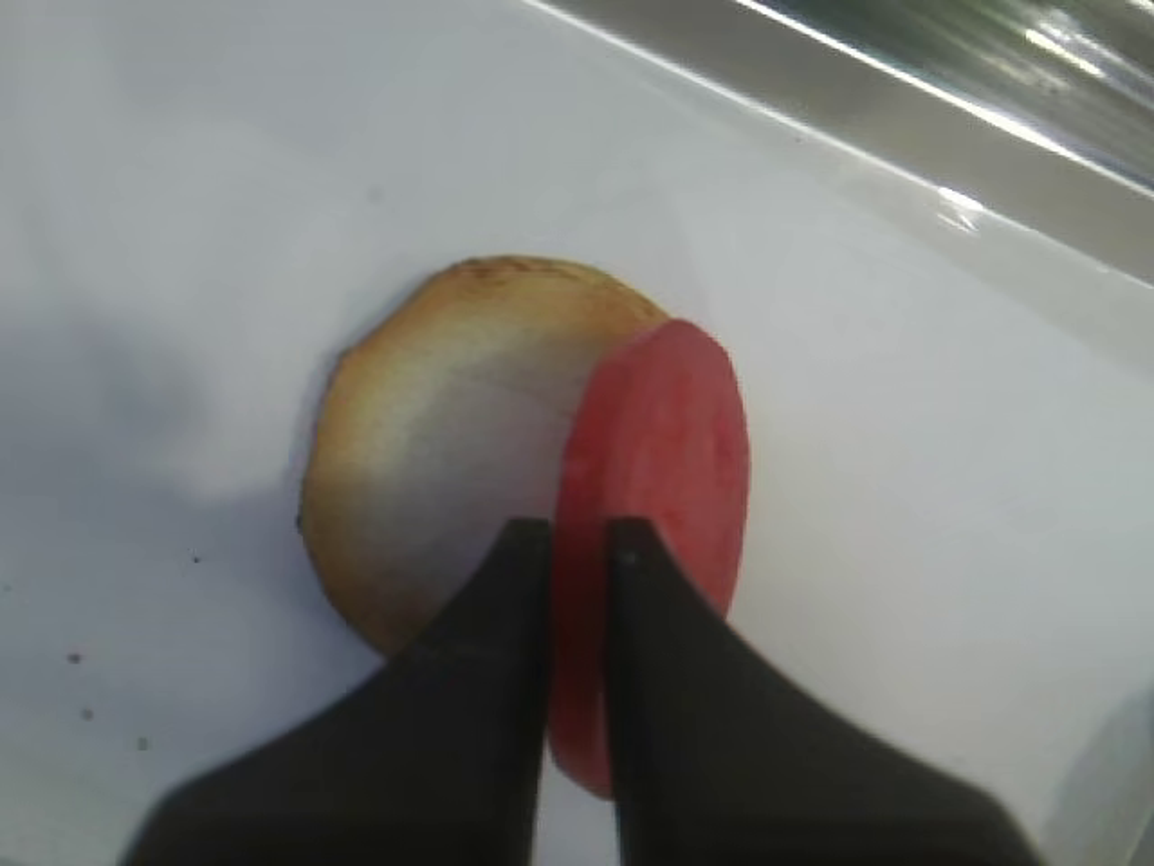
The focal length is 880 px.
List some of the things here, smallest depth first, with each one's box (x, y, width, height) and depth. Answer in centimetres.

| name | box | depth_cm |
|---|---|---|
| round beige disc | [301, 256, 364, 397] | 17.8 |
| shiny metal tray | [539, 0, 615, 281] | 18.3 |

